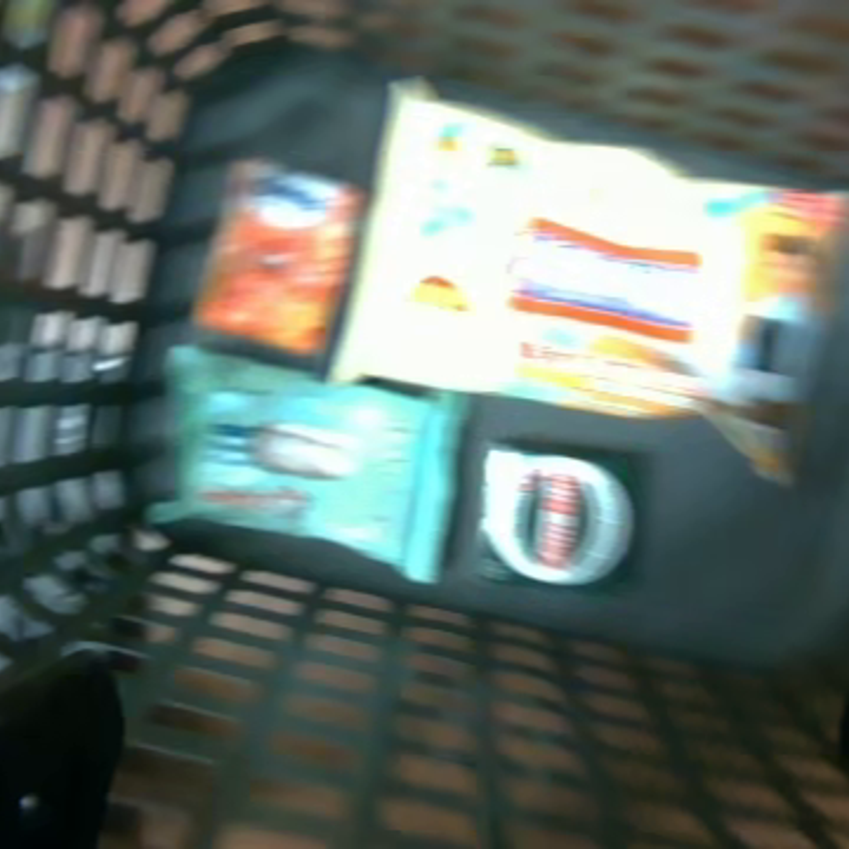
Using pixel coordinates with the origin at the top-left corner, does the pale yellow packet near x=595, y=281 have a larger x value than the orange packet near x=277, y=255?
yes

After a vertical cut through the gripper's center, which piece, right or left, should I keep to hold on to the pale yellow packet near x=595, y=281?
right

